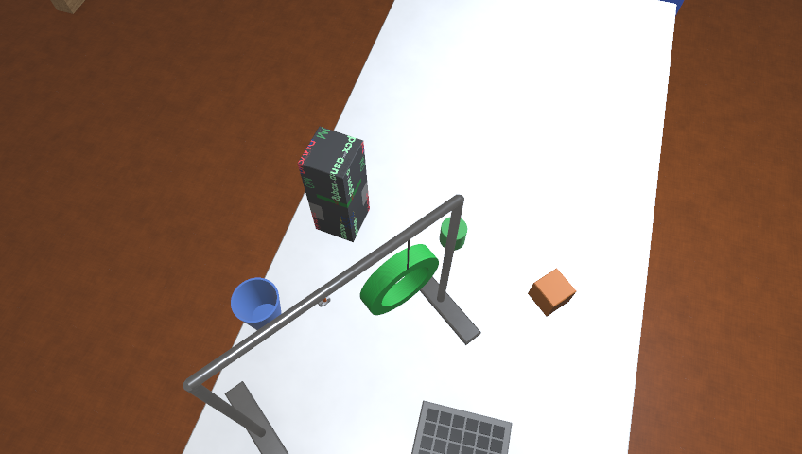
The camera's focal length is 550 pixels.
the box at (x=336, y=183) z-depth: 30.5 inches
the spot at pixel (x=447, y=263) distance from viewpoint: 29.1 inches
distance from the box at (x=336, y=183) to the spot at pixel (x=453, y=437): 15.4 inches
